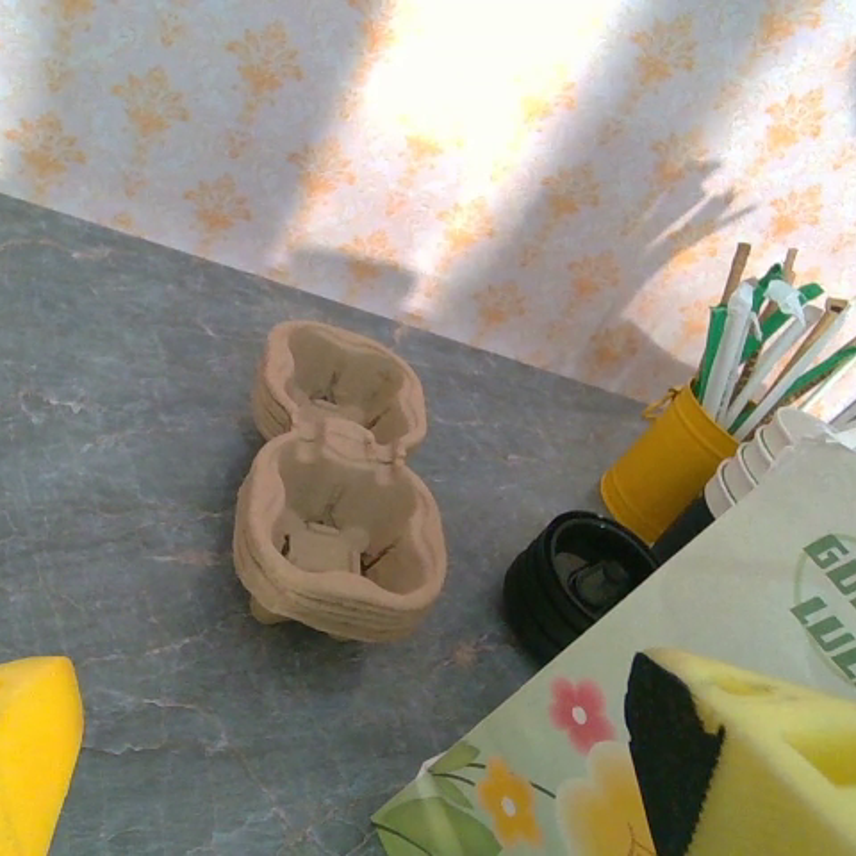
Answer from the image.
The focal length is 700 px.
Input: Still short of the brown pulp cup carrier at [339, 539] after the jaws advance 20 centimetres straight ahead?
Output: yes
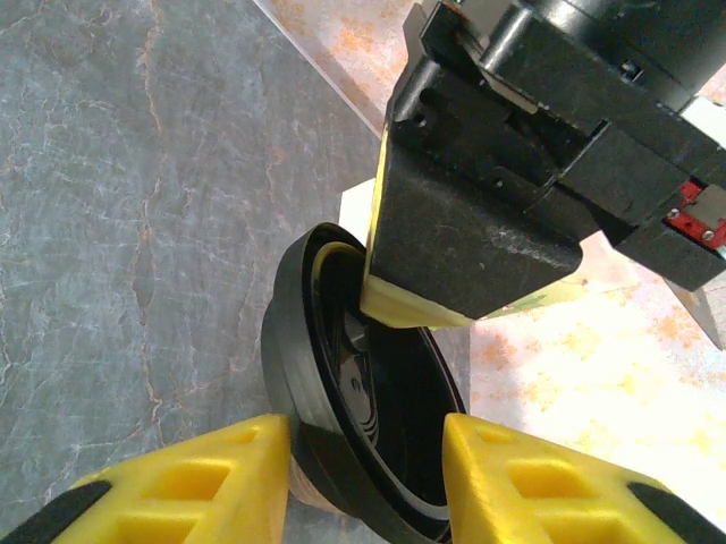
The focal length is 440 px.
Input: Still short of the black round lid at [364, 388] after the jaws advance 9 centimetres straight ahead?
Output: no
